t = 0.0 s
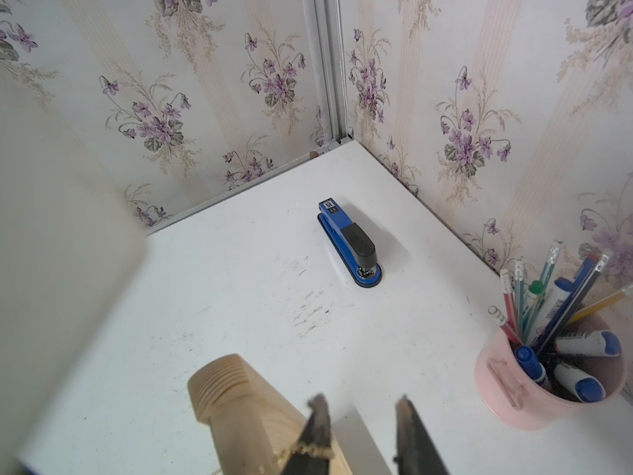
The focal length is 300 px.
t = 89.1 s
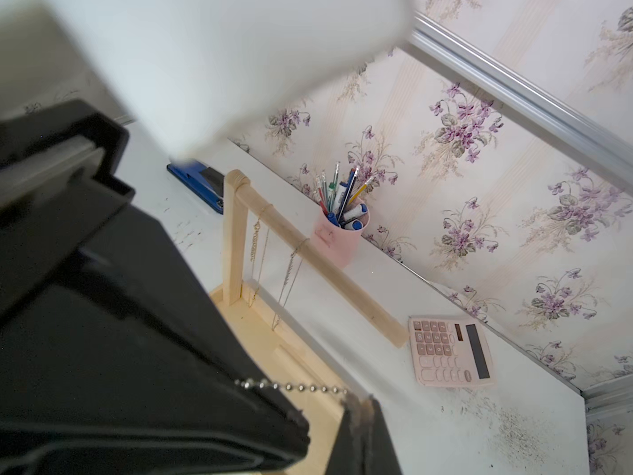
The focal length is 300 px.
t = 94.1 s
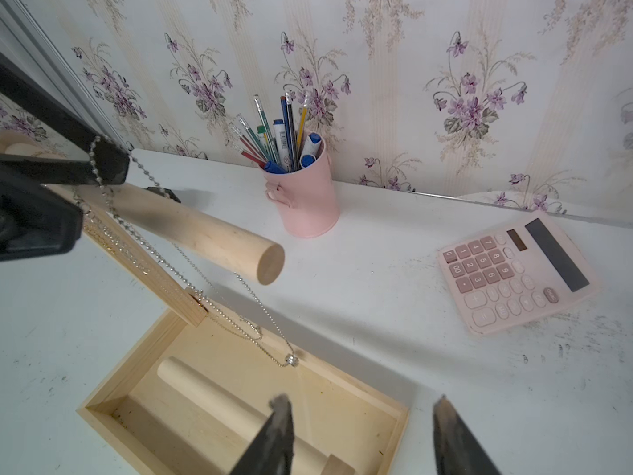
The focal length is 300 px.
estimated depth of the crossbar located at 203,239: 13.9cm
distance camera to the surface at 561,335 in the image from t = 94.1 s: 29.3cm
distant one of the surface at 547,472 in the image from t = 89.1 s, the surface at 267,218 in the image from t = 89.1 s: the surface at 547,472 in the image from t = 89.1 s
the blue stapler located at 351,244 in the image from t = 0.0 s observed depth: 40.7cm
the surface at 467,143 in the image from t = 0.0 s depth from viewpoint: 38.3cm
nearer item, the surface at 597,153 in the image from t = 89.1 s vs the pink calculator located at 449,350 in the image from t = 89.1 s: the surface at 597,153 in the image from t = 89.1 s
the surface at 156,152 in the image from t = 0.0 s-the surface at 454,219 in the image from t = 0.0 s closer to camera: the surface at 454,219 in the image from t = 0.0 s
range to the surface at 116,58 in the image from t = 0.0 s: 46.6cm
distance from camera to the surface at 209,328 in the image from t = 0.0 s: 42.9cm
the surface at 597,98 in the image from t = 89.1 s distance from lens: 35.7cm
